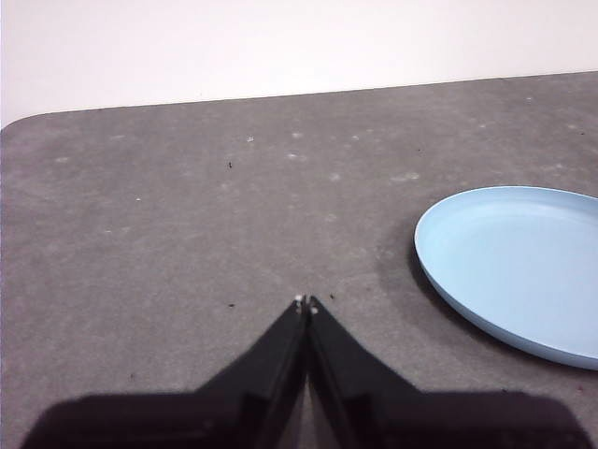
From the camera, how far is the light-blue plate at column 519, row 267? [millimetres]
325 millimetres.
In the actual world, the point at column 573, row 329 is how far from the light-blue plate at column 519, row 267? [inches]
2.5 inches.
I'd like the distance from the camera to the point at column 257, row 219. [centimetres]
40.4 centimetres.
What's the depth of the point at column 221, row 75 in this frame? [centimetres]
71.4 centimetres.
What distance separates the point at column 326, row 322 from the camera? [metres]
0.111 metres.
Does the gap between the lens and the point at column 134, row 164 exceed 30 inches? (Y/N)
N.
